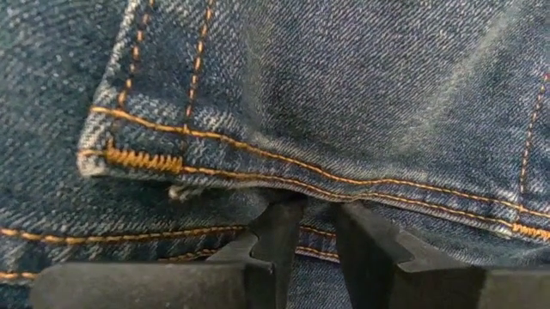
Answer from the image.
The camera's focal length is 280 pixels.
Prompt: what depth is pixel <449, 176> at
Give it in m. A rough figure will do. Number only.
Response: 0.14

Prompt: Depth-wise, pixel <286, 50> or pixel <136, 36>: which comes first?
Response: pixel <136, 36>

Prompt: Please tell me the depth of pixel <262, 191> as seen from the camera. Give it in m. A rough figure will do. Number only.
Response: 0.13

Prompt: Pixel <302, 196> is how far from the camera? Give it in m. A rough figure will do. Number only.
Response: 0.14

Prompt: In three-dimensional space, how far apart are pixel <286, 50> and pixel <302, 196>? Give it in m. A rough figure will do. Number only.
Response: 0.07

